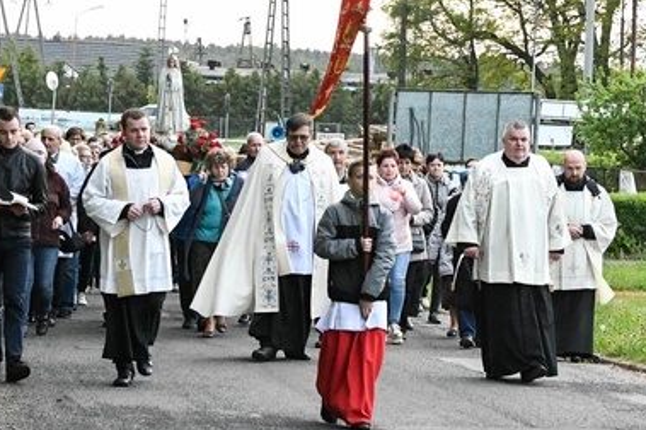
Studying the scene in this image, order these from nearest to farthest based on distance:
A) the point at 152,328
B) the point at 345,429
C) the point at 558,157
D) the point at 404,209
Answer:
the point at 345,429, the point at 152,328, the point at 404,209, the point at 558,157

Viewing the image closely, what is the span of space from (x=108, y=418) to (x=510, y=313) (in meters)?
4.15

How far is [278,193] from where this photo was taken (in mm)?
16062

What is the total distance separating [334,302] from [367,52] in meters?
1.70

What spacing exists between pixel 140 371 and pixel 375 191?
2639 millimetres

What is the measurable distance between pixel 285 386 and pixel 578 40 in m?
51.1

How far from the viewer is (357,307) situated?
11847 mm

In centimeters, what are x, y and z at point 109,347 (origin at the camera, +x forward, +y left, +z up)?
(1374, 153, -95)

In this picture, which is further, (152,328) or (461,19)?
(461,19)

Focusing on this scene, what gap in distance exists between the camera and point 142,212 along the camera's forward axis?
1388 cm

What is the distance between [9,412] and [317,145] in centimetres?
552

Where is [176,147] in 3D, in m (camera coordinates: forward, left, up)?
(20.86, 1.60, 0.74)

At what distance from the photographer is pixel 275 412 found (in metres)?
12.3

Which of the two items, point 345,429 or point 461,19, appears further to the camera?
point 461,19

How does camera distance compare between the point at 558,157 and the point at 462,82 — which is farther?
the point at 462,82

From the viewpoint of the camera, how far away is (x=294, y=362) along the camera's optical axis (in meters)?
15.6

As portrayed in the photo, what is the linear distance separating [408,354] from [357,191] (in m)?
4.94

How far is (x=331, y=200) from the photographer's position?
52.4ft

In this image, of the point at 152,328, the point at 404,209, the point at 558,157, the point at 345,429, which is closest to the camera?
the point at 345,429

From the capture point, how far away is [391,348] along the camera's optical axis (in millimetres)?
17186

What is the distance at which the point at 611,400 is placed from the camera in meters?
13.6

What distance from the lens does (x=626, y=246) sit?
30664 millimetres

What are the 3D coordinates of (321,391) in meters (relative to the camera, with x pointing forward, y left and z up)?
(11.68, 0.01, -1.08)
